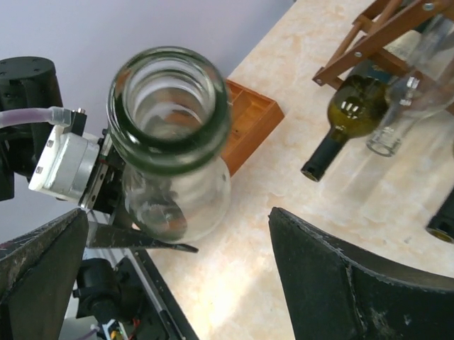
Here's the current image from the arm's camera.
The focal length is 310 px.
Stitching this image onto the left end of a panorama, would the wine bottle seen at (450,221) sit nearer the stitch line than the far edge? yes
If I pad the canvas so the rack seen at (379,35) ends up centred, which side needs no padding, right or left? left
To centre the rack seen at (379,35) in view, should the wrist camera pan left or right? right
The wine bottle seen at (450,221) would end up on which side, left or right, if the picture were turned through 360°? right
